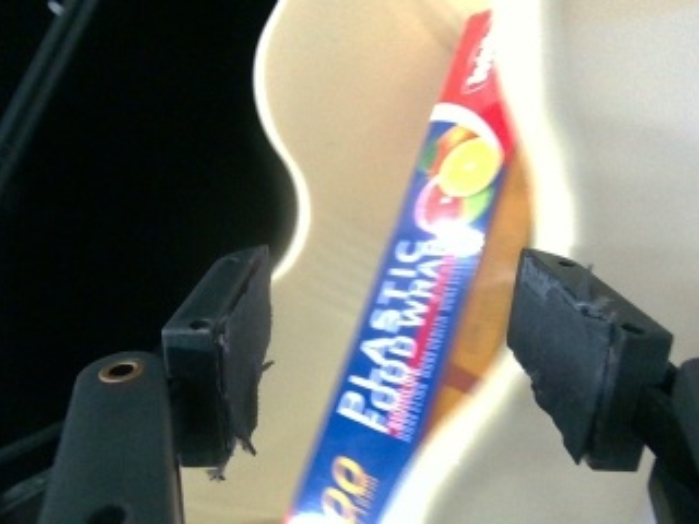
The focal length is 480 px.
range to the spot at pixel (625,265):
161 millimetres
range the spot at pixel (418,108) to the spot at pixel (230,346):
245 millimetres
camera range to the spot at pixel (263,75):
237 millimetres
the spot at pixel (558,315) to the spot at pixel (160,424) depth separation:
25 millimetres
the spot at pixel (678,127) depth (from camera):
166 millimetres
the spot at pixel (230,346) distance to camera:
72 millimetres
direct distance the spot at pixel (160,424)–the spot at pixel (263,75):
213 millimetres
